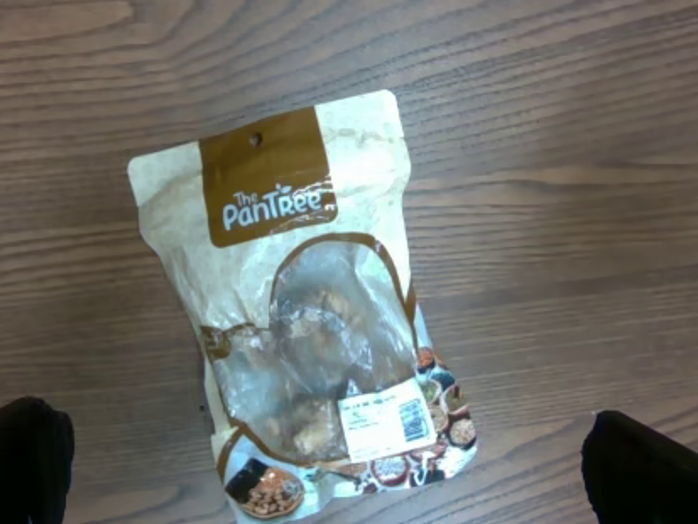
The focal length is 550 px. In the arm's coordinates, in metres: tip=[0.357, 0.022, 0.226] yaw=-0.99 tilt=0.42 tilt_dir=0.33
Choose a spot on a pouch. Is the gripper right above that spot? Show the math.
Pouch: at (308, 322)
Going straight down, the gripper lands at: (281, 281)
Error right in the image: about 0.014 m
Error up in the image: about -0.022 m
Image right, in the arm's axes = (cos(yaw), sin(yaw)) = (cos(-0.99), sin(-0.99)) = (0.549, -0.836)
Image up, in the arm's axes = (-sin(yaw), cos(yaw)) = (0.836, 0.549)
Move = error right * image right + error up * image up = 0.014 * (0.549, -0.836) + (-0.022) * (0.836, 0.549) = (-0.011, -0.024) m
Target = tip + move = (0.357, 0.022) + (-0.011, -0.024) = (0.346, -0.002) m
Length of the move = sqrt((-0.011)^2 + (-0.024)^2) = 0.026 m
Lined up (within 0.02 m)? 0.026 >= 0.02, so no
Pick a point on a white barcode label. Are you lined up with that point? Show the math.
White barcode label: at (389, 425)
Going straight down, the gripper lands at: (281, 281)
Error right in the image: about 0.060 m
Error up in the image: about -0.079 m
Image right, in the arm's axes = (cos(yaw), sin(yaw)) = (cos(-0.99), sin(-0.99)) = (0.549, -0.836)
Image up, in the arm's axes = (-sin(yaw), cos(yaw)) = (0.836, 0.549)
Move = error right * image right + error up * image up = 0.060 * (0.549, -0.836) + (-0.079) * (0.836, 0.549) = (-0.033, -0.094) m
Target = tip + move = (0.357, 0.022) + (-0.033, -0.094) = (0.324, -0.072) m
Length of the move = sqrt((-0.033)^2 + (-0.094)^2) = 0.100 m
Lined up (within 0.02 m)? 0.100 >= 0.02, so no
